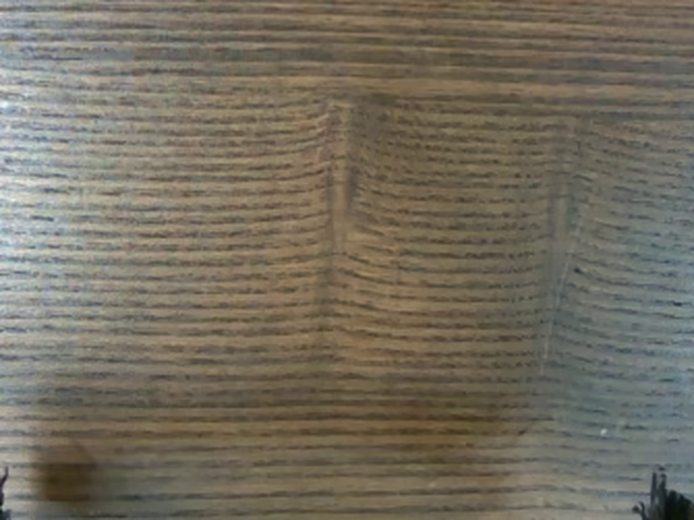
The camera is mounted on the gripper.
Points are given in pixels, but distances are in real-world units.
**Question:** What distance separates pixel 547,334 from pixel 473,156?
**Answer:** It's about 3.2 centimetres.

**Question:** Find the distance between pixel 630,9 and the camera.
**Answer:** It's 10.8 centimetres away.

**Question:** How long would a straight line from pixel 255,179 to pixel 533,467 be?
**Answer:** About 6.7 centimetres, straight-line.

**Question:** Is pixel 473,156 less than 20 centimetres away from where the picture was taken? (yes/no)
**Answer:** yes

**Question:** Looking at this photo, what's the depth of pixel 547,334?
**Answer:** I'd say 11.2 centimetres.

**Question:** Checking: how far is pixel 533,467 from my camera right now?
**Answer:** Maybe 11.4 centimetres.

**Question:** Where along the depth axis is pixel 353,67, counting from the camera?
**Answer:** 10.4 centimetres from the camera.

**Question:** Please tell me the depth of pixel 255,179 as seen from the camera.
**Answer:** It's 10.4 centimetres away.

